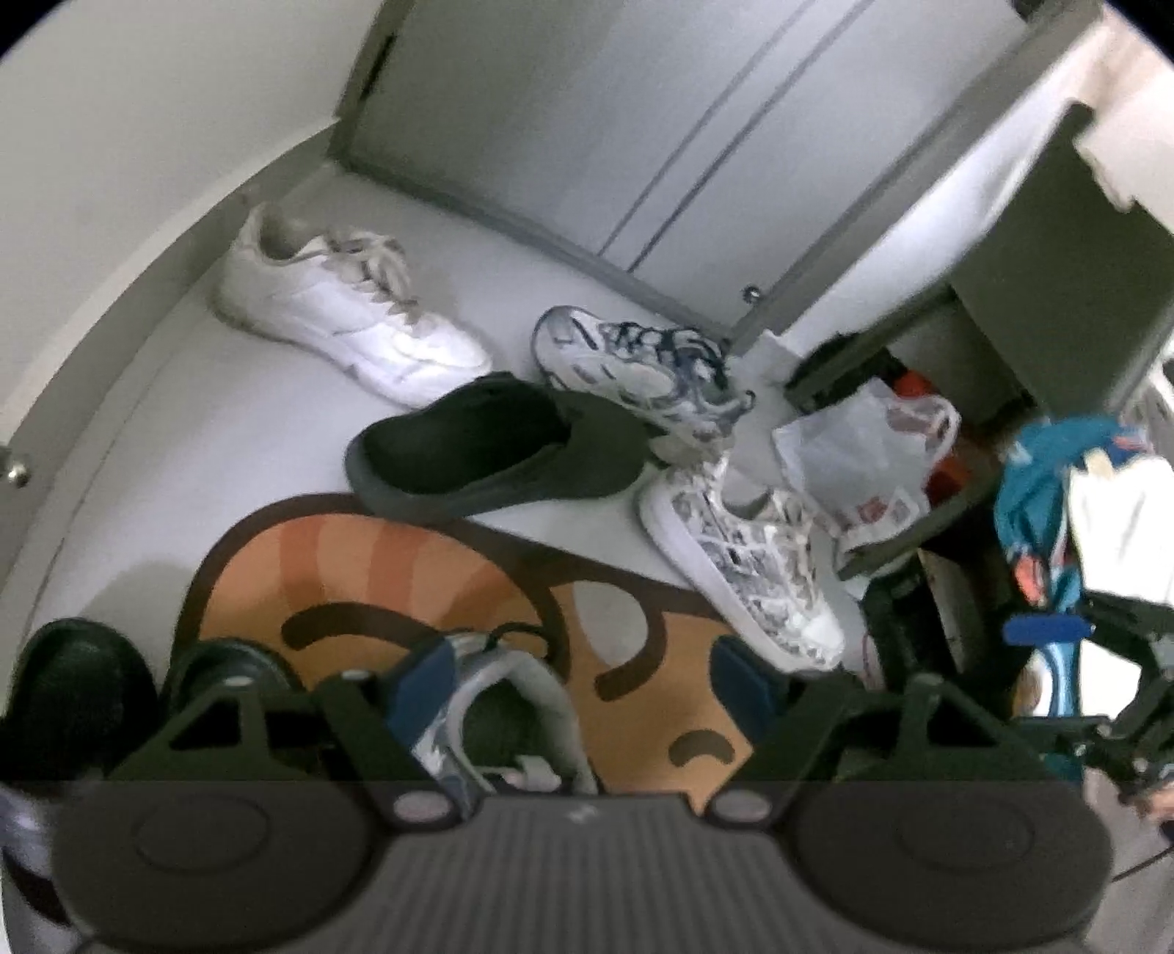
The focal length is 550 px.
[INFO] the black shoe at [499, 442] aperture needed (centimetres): 10.4
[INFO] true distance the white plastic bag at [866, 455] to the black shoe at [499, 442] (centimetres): 50.7
